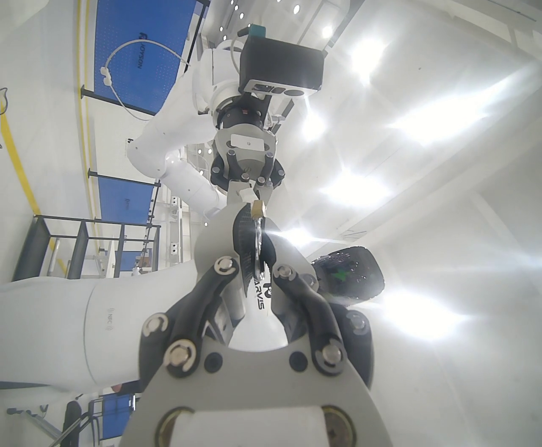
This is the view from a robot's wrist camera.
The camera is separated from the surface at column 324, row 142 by 4.65 meters.
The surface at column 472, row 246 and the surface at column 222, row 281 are 4.19 meters apart.
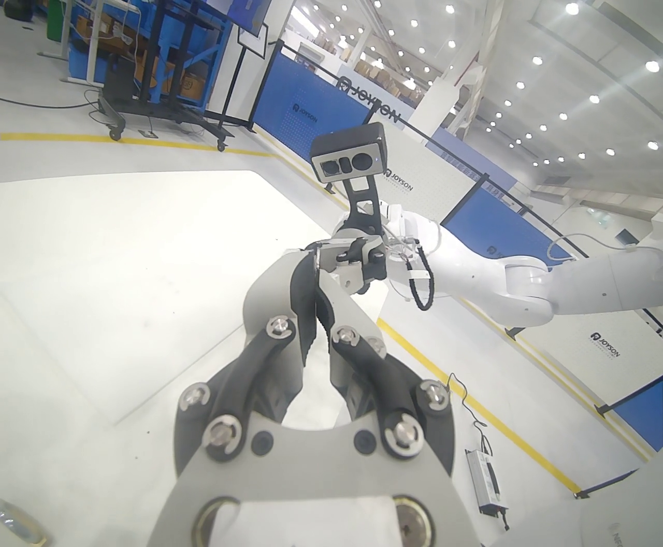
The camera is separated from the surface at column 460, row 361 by 1.96 meters.
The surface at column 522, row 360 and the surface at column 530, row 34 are 4.87 meters apart.
